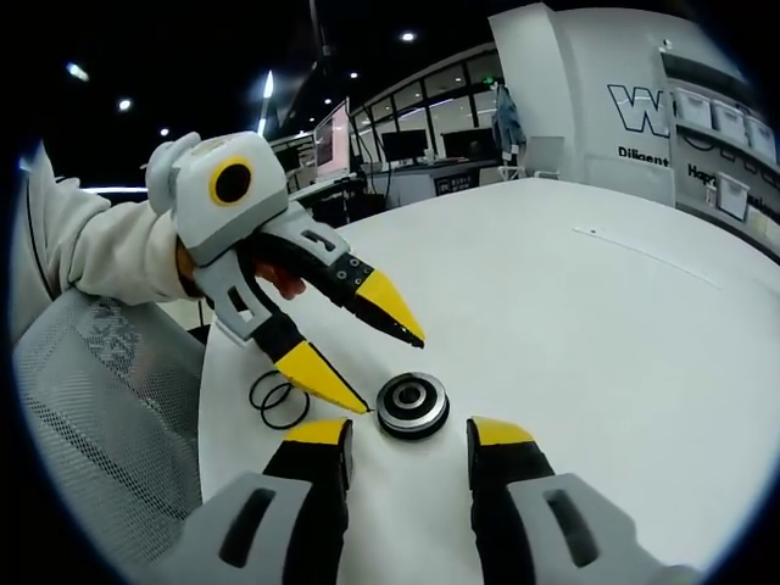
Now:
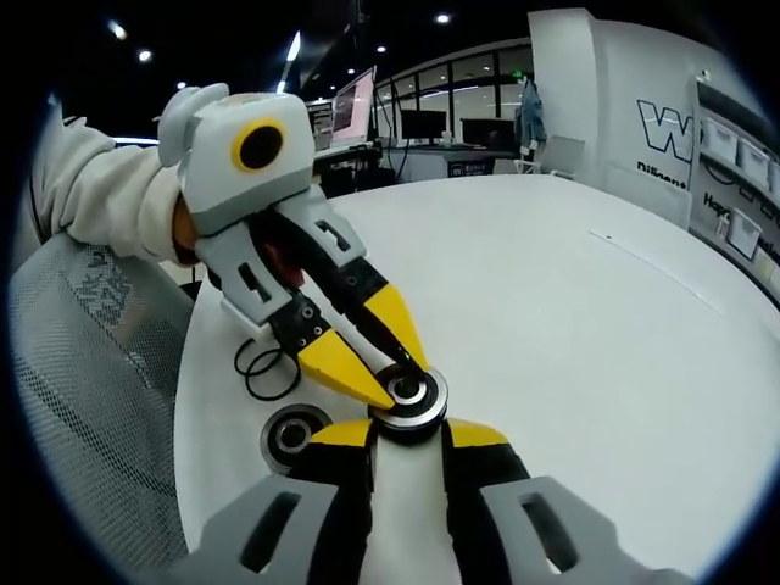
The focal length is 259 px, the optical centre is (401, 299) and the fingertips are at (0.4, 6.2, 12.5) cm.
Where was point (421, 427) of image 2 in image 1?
[423, 428]
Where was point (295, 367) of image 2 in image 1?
[303, 395]
